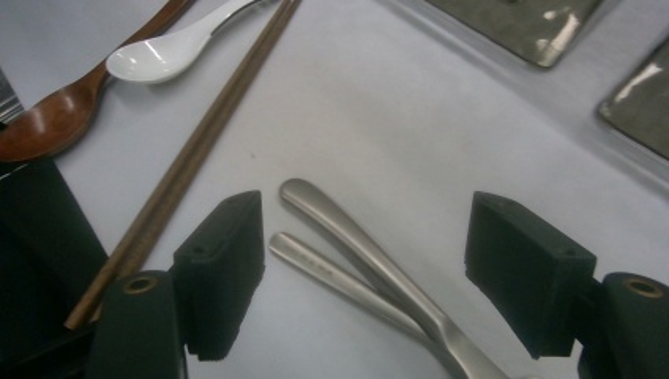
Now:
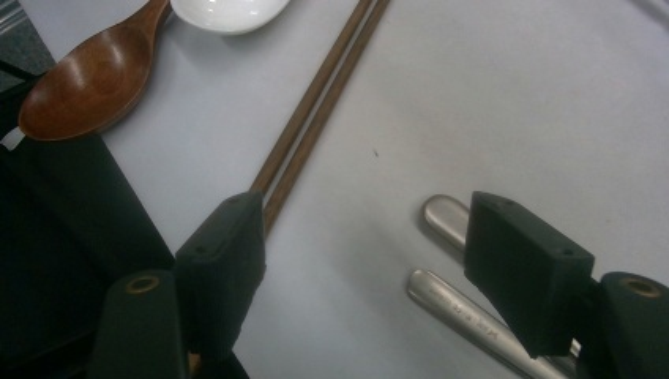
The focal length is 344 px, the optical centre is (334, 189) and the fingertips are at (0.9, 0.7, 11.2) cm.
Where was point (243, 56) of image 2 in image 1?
[163, 98]
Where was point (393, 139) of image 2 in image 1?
[266, 145]
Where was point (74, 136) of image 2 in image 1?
[33, 157]
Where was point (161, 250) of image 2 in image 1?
[93, 247]
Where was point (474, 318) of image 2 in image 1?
[315, 262]
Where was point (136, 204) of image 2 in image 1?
[75, 209]
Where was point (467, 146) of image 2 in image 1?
[319, 144]
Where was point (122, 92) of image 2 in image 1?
[71, 128]
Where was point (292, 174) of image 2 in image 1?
[189, 175]
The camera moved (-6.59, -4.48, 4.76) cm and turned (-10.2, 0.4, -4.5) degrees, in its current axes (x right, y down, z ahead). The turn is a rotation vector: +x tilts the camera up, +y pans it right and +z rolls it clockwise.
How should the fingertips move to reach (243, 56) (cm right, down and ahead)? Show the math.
Same point in image 1: (163, 98)
Lens distortion: small
Corrected for the turn = (163, 98) rotated by (10.2, -0.4, 4.5) degrees = (159, 13)
Disparity in x = 159 − 243 = -84 px
Pixels from centre = 159 − 334 = -175 px
Depth = (focal length × move right − pixels from centre × move ahead) / disparity = (344 × (-6.59) − (-175) × 4.76) / (-84) = (-2266.96 − (-833)) / (-84) = -1433.96 / (-84) = 17.1 cm
Right of the camera = (x − centre x) × depth / focal length = (243 − 334) × 17.1 / 344 = -4.5 cm
Down from the camera = (y − centre y) × depth / focal length = (56 − 189) × 17.1 / 344 = -6.6 cm
Offset = (right, down, depth) − fingertips = (-4.5, -6.6, 17.1) − (0.9, 0.7, 11.2) = (-5.4, -7.3, 5.9) cm
Between the fingers? no
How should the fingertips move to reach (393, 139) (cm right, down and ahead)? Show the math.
Same point in image 1: (266, 145)
Lens distortion: small
Corrected for the turn = (266, 145) rotated by (10.2, -0.4, 4.5) degrees = (267, 75)
Disparity in x = 267 − 393 = -126 px
Pixels from centre = 267 − 334 = -67 px
Depth = (focal length × move right − pixels from centre × move ahead) / disparity = (344 × (-6.59) − (-67) × 4.76) / (-126) = (-2266.96 − (-318.92)) / (-126) = -1948.04 / (-126) = 15.5 cm
Right of the camera = (x − centre x) × depth / focal length = (393 − 334) × 15.5 / 344 = 2.7 cm
Down from the camera = (y − centre y) × depth / focal length = (139 − 189) × 15.5 / 344 = -2.3 cm
Offset = (right, down, depth) − fingertips = (2.7, -2.3, 15.5) − (0.9, 0.7, 11.2) = (1.8, -3.0, 4.3) cm
Between the fingers? no
